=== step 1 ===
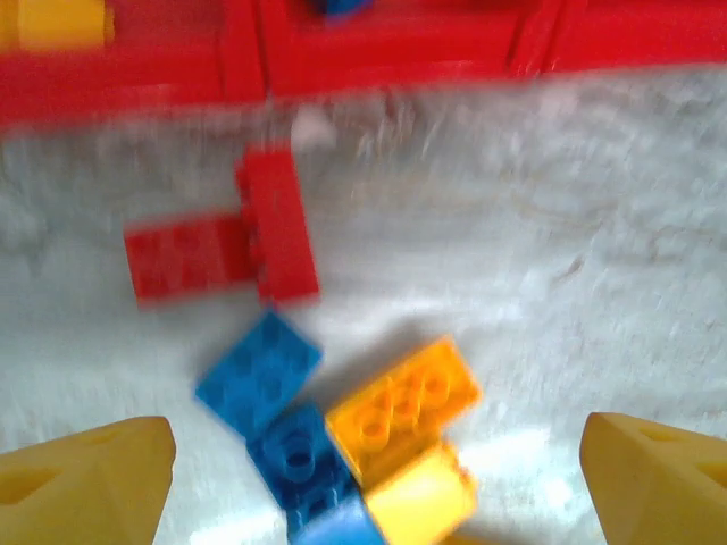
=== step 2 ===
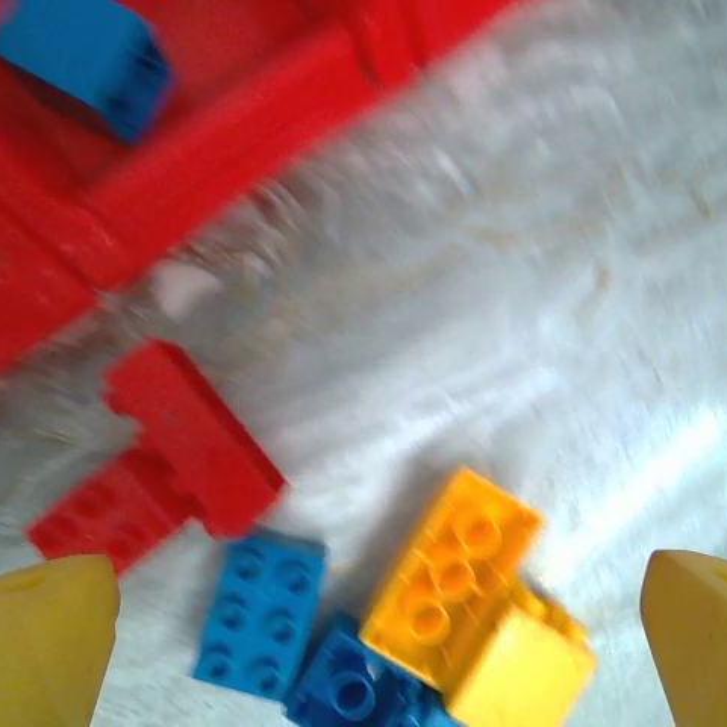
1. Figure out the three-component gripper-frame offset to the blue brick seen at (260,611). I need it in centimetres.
left by 3.7 centimeters, down by 8.1 centimeters, forward by 6.7 centimeters
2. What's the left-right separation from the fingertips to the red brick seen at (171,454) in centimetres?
left by 6.1 centimeters
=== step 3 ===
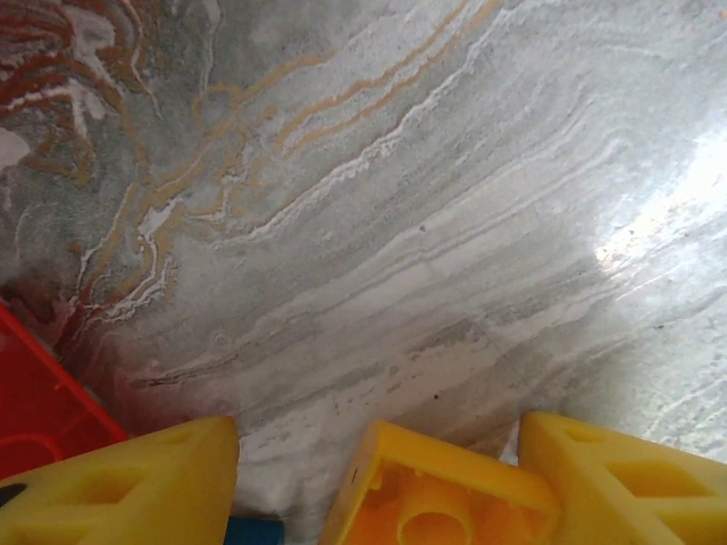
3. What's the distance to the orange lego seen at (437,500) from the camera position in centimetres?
7.5 centimeters
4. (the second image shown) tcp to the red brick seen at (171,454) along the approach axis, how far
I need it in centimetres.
7.8 centimeters
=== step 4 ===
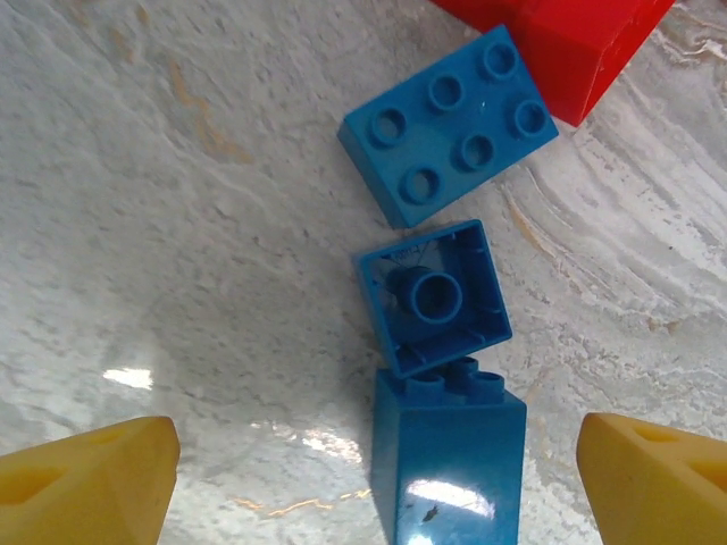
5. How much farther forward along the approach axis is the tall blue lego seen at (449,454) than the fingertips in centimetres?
0.7 centimeters
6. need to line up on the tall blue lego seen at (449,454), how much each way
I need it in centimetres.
right by 1.7 centimeters, down by 1.2 centimeters
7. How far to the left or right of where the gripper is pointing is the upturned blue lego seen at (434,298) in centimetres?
right by 1.5 centimeters
